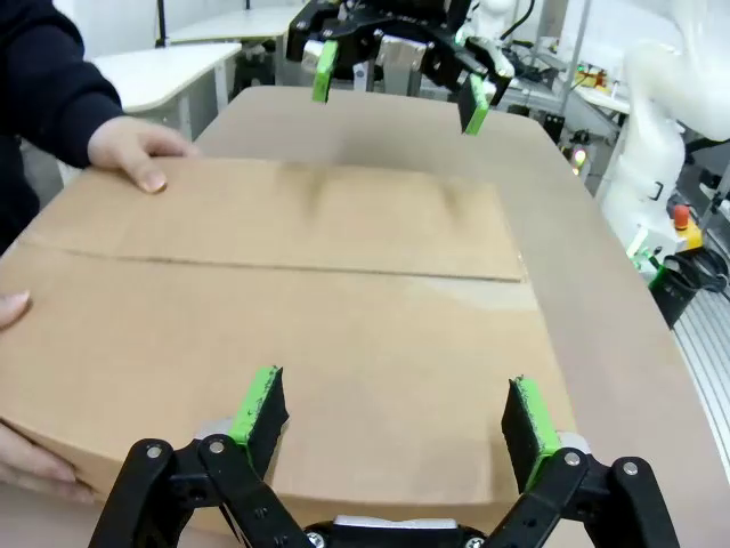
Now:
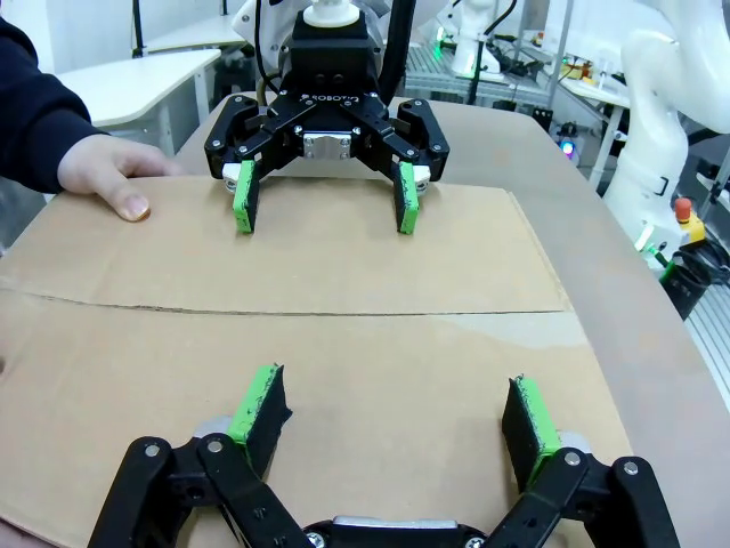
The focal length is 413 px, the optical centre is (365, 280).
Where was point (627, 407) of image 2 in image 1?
[598, 389]
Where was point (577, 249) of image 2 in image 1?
[564, 244]
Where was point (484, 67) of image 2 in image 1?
hidden
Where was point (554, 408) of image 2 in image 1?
[498, 358]
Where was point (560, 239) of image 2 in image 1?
[548, 234]
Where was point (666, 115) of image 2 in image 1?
[664, 123]
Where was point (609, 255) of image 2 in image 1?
[595, 251]
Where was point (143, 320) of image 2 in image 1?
[157, 269]
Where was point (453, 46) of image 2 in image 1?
hidden
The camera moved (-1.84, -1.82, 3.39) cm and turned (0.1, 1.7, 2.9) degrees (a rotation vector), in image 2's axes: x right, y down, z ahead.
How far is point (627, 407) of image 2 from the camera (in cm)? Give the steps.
Same point in image 1: (598, 389)
Lens distortion: too large to triangulate
Depth ≈ 27.3 cm
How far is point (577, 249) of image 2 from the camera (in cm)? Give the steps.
Same point in image 1: (564, 244)
Lens distortion: too large to triangulate
Depth ≈ 41.8 cm
